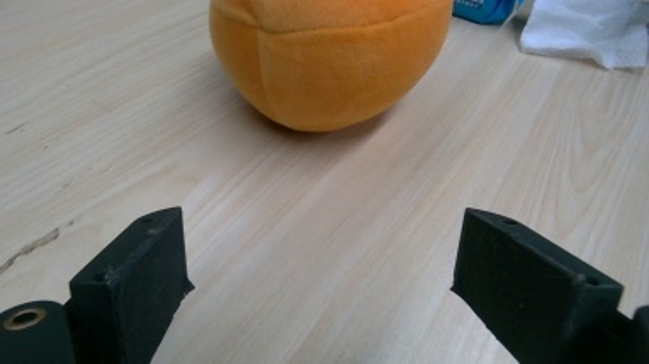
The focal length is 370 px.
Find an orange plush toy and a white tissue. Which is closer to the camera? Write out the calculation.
Orange plush toy: pixel (321, 58), depth ≈ 16.2 cm
White tissue: pixel (578, 29), depth ≈ 30.8 cm
Comparison: 16.2 < 30.8
Closer to the camera: orange plush toy
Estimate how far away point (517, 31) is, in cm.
33.0
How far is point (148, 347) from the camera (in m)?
0.08
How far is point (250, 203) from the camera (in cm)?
19.1
